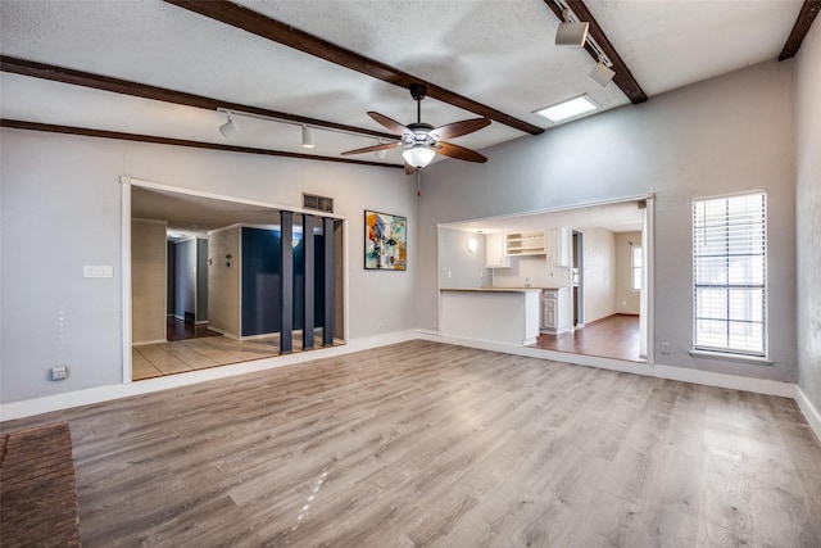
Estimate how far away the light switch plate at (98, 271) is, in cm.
349.4
